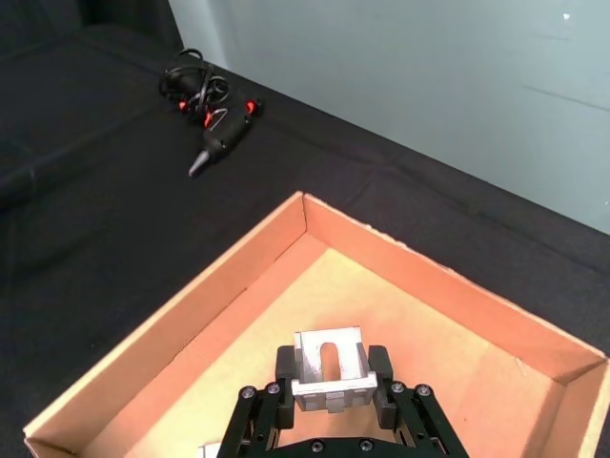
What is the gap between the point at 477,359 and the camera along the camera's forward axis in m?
0.220

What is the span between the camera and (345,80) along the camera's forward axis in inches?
28.40

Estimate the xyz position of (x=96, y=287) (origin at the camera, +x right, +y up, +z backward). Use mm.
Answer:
(-151, -42, -271)

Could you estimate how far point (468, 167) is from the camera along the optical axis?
25.34 inches

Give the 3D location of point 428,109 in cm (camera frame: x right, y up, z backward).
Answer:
(20.9, 20.3, -63.0)

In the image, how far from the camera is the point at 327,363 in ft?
0.732

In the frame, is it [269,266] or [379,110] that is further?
[379,110]

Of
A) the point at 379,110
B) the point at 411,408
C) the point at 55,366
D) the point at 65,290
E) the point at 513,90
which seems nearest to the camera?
the point at 411,408

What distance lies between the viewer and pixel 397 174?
0.329 meters

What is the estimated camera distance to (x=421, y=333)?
232 mm

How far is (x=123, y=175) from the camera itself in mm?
353

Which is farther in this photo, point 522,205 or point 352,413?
point 522,205

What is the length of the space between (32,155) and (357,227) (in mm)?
351

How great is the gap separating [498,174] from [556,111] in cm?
13.6

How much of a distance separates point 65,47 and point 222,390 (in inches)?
23.22

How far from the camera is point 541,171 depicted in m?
0.557

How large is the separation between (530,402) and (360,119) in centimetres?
63.7
